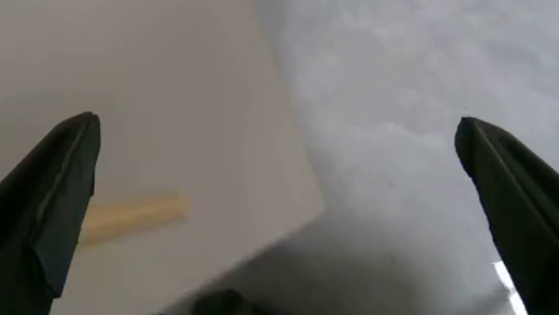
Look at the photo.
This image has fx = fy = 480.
Say the depth of pixel (357, 285). In millimeters, please.

774

Give the 3D distance separating pixel (388, 31) and pixel (339, 235). In millimeters, please.

329

Depth reading at pixel (388, 31) in millimeters?

750

